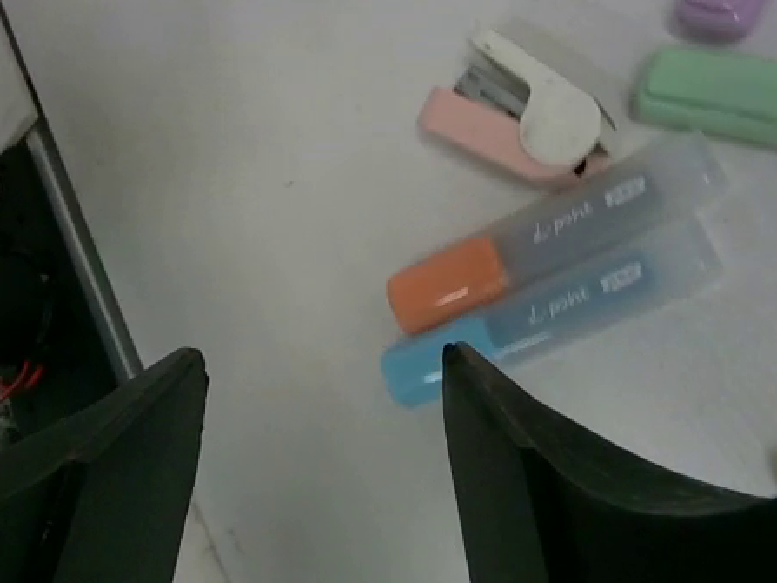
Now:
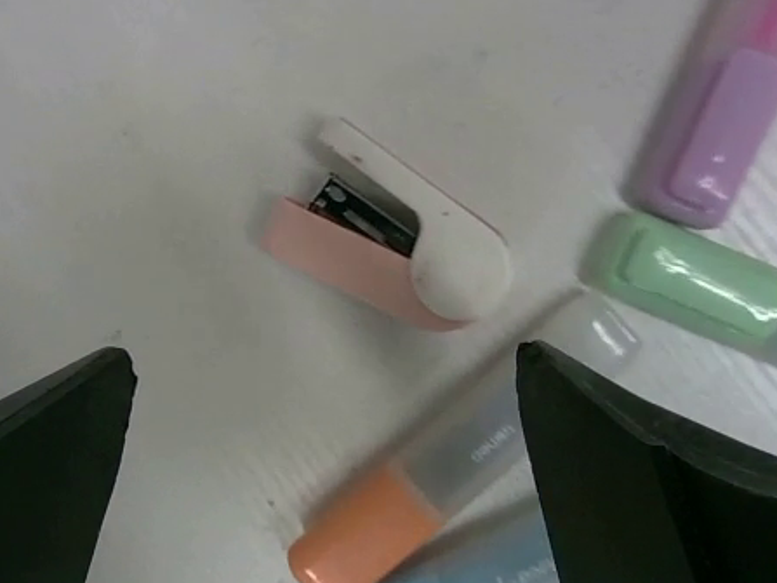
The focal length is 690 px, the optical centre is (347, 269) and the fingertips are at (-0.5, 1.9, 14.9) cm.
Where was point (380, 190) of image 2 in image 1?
[504, 71]
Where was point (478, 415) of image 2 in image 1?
[552, 213]
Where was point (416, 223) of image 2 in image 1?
[528, 92]
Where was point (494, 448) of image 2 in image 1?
[551, 234]
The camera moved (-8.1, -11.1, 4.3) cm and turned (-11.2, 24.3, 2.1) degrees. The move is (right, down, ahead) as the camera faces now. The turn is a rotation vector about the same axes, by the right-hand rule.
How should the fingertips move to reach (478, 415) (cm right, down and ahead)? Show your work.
Match in image 1: (552, 213)
Lens distortion: small
With the camera's turn undone = (552, 213) rotated by (11.2, -24.3, -2.1) degrees = (249, 73)
Parallax in y = 73 − 415 = -342 px
Pixels from centre = 73 − 269 = -196 px
Depth = (focal length × move down − pixels from centre × move ahead) ÷ parallax = (690 × (-11.1) − (-196) × 4.3) ÷ (-342) = (-7659 − (-842.8)) ÷ (-342) = -6816.2 ÷ (-342) = 19.9 cm
Right of the camera = (x − centre x) × depth ÷ focal length = (478 − 347) × 19.9 ÷ 690 = 3.8 cm
Down from the camera = (y − centre y) × depth ÷ focal length = (415 − 269) × 19.9 ÷ 690 = 4.2 cm
From the fingertips = (right, down, depth) − fingertips = (3.8, 4.2, 19.9) − (-0.5, 1.9, 14.9) = (4.3, 2.3, 5.0) cm
Between the fingers? no
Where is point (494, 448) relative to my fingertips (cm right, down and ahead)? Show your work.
Match in image 1: (551, 234)
Lens distortion: small
With the camera's turn undone = (551, 234) rotated by (11.2, -24.3, -2.1) degrees = (249, 95)
Parallax in y = 95 − 448 = -353 px
Pixels from centre = 95 − 269 = -174 px
Depth = (focal length × move down − pixels from centre × move ahead) ÷ parallax = (690 × (-11.1) − (-174) × 4.3) ÷ (-353) = (-7659 − (-748.2)) ÷ (-353) = -6910.8 ÷ (-353) = 19.6 cm
Right of the camera = (x − centre x) × depth ÷ focal length = (494 − 347) × 19.6 ÷ 690 = 4.2 cm
Down from the camera = (y − centre y) × depth ÷ focal length = (448 − 269) × 19.6 ÷ 690 = 5.1 cm
From the fingertips = (right, down, depth) − fingertips = (4.2, 5.1, 19.6) − (-0.5, 1.9, 14.9) = (4.7, 3.2, 4.7) cm
Between the fingers? no
